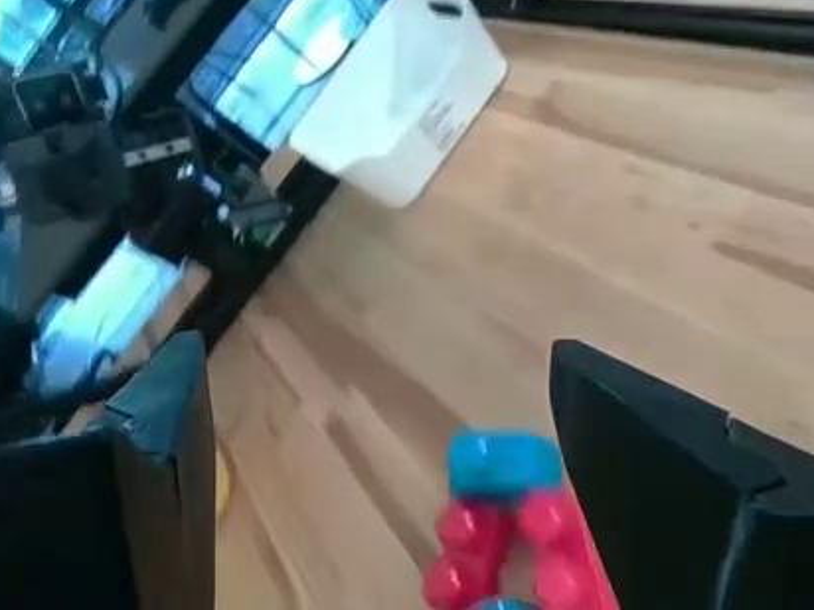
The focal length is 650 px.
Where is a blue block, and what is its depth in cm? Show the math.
Position in the image: (500, 460)
Edges: (504, 431), (504, 498)
Size in the image = 498 - 431 = 67 px
Physical size: about 3.6 cm
Distance from the camera = focal length * physical size / size in the image = 650 * 3.6 / 67 = 34.9 cm
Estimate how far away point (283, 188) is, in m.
0.74
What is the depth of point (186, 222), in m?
0.64
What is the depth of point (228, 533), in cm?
54.1
